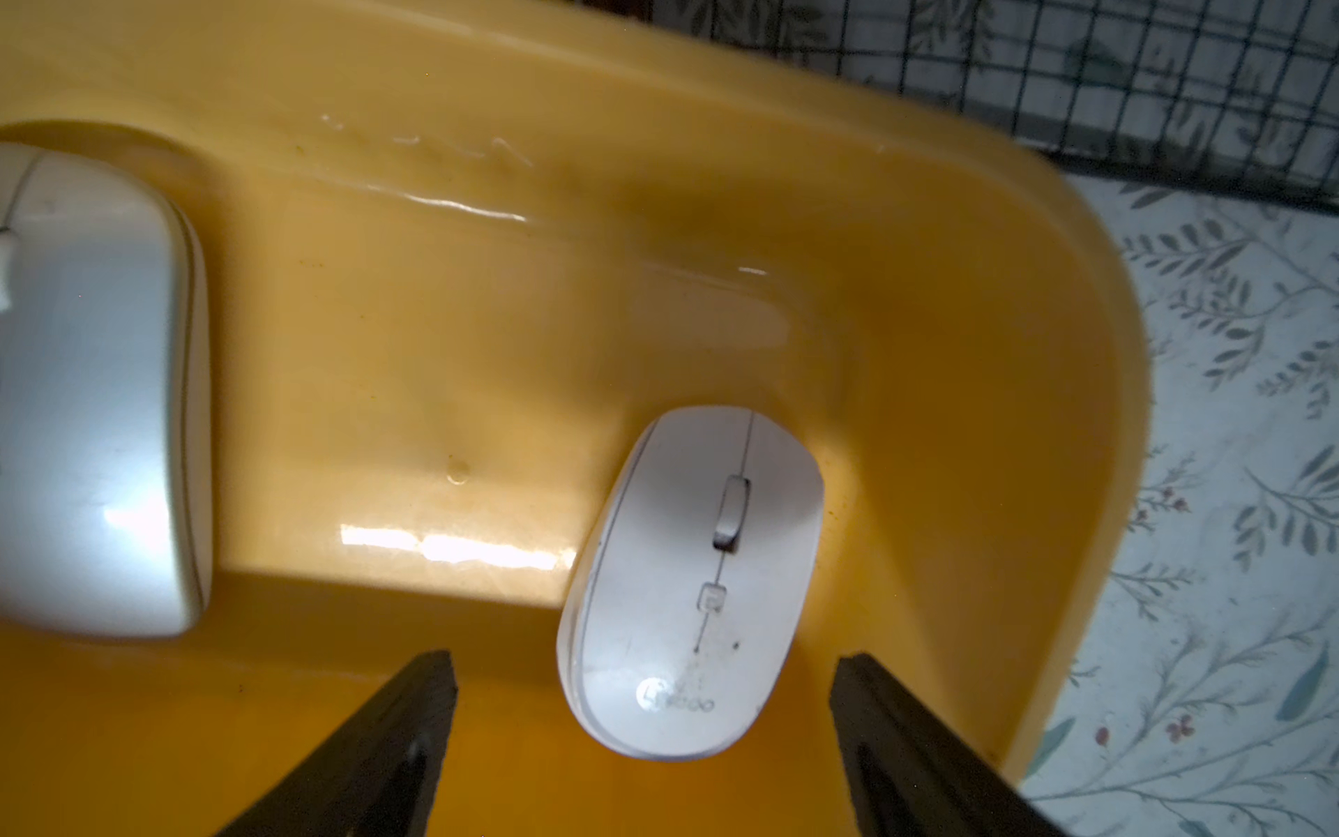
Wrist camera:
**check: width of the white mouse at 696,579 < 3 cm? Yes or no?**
no

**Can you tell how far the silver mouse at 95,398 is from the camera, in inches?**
approx. 4 in

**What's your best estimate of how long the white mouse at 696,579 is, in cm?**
approx. 9 cm

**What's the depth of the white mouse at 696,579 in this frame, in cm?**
approx. 12 cm

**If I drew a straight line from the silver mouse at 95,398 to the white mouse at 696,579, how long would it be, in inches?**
approx. 5 in

